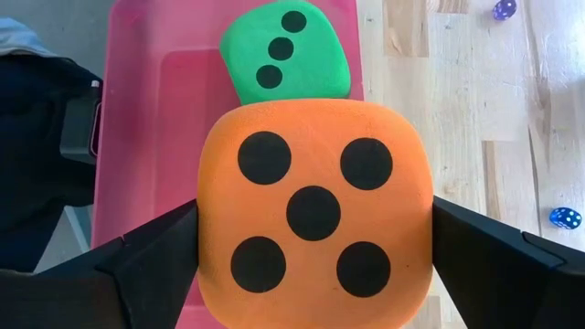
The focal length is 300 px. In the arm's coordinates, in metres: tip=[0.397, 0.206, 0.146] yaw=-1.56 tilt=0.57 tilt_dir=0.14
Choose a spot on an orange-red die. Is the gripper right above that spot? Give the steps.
Orange-red die: pixel (315, 196)
Going straight down, the gripper lands at: (319, 214)
Offset right in the picture ≈ -0.002 m
Offset up in the picture ≈ 0.005 m
Picture right, in the arm's axes = (cos(yaw), sin(yaw)) = (cos(-1.56), sin(-1.56)) = (0.011, -1.000)
Picture up, in the arm's axes = (-sin(yaw), cos(yaw)) = (1.000, 0.011)
Move = offset right * picture right + offset up * picture up = -0.002 * (0.011, -1.000) + 0.005 * (1.000, 0.011) = (0.005, 0.002) m
Target = tip + move = (0.397, 0.206) + (0.005, 0.002) = (0.402, 0.208) m
Distance to move = sqrt(0.005^2 + 0.002^2) = 0.005 m
Lined up (within 0.02 m)? 0.005 < 0.02, so yes
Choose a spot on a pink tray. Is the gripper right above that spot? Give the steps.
Pink tray: pixel (169, 92)
Going straight down, the gripper lands at: (319, 214)
Offset right in the picture ≈ -0.136 m
Offset up in the picture ≈ 0.117 m
Picture right, in the arm's axes = (cos(yaw), sin(yaw)) = (cos(-1.56), sin(-1.56)) = (0.011, -1.000)
Picture up, in the arm's axes = (-sin(yaw), cos(yaw)) = (1.000, 0.011)
Move = offset right * picture right + offset up * picture up = -0.136 * (0.011, -1.000) + 0.117 * (1.000, 0.011) = (0.116, 0.137) m
Target = tip + move = (0.397, 0.206) + (0.116, 0.137) = (0.513, 0.343) m
Distance to move = sqrt(0.116^2 + 0.137^2) = 0.180 m
Lined up (within 0.02 m)? 0.180 >= 0.02, so no
